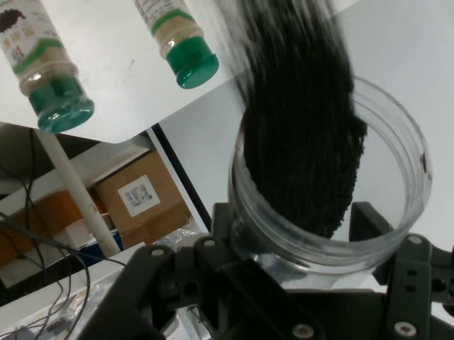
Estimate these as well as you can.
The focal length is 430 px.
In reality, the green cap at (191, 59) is 3.1 centimeters wide.
